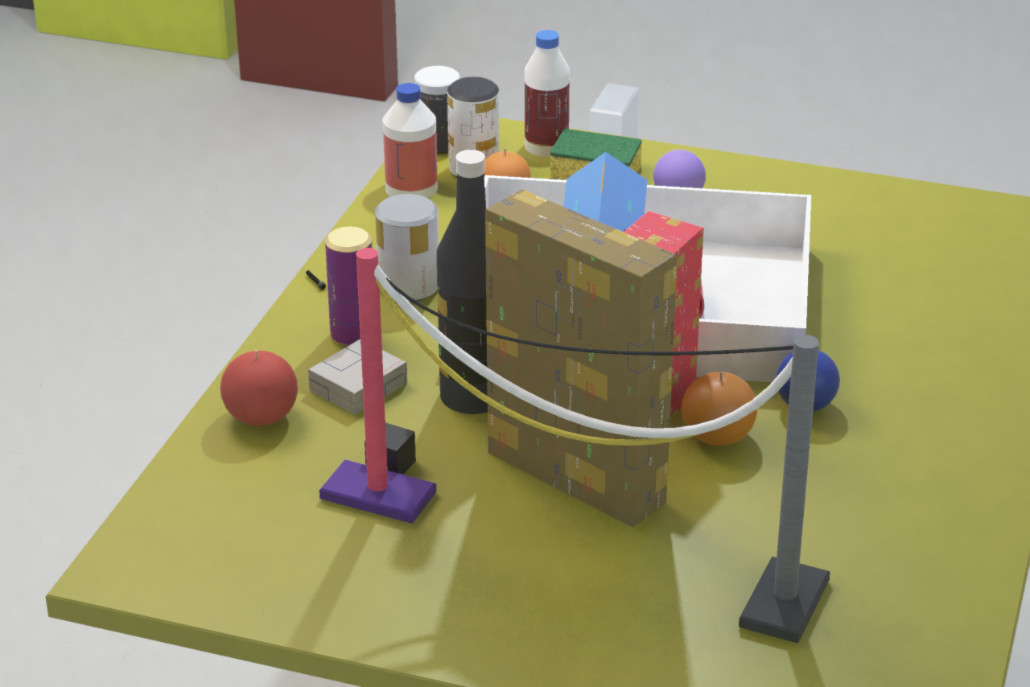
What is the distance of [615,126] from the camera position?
4186 mm

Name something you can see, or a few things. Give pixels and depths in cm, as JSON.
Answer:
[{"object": "bottle", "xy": [464, 285], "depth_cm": 234.6}]

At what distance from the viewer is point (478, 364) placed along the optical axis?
2162 mm

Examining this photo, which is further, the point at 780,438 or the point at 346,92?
the point at 346,92

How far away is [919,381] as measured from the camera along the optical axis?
2.487 metres

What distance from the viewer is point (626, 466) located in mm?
2231

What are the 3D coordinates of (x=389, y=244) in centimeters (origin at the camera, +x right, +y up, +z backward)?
(-14.7, 11.5, -258.9)

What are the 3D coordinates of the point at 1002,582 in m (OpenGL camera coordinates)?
(0.483, -0.237, -2.192)

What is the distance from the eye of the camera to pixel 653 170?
2899 millimetres

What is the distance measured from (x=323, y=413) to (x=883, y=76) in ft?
9.030

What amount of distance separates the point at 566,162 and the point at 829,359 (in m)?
0.581

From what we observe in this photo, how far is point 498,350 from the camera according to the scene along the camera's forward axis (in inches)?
90.13

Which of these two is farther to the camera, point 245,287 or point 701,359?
point 245,287

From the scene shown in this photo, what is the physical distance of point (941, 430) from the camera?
2.408 m

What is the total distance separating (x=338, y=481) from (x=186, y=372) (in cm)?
167.0

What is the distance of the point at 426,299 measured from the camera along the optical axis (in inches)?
103.72

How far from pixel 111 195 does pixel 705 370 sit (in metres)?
2.251

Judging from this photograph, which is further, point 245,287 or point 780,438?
point 245,287
